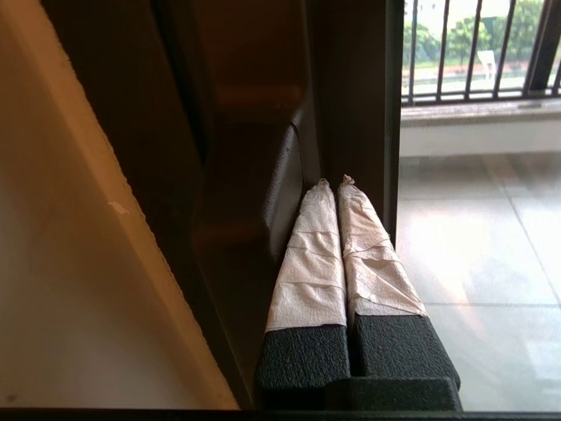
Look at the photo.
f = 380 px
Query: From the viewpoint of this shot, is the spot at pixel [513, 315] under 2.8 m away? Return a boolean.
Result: True
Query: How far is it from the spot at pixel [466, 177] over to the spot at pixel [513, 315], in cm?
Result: 86.8
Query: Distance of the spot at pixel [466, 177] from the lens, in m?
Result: 1.998
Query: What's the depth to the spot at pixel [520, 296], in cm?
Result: 141.5
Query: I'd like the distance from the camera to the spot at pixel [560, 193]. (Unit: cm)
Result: 177.5
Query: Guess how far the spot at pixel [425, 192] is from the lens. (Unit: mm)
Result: 1993
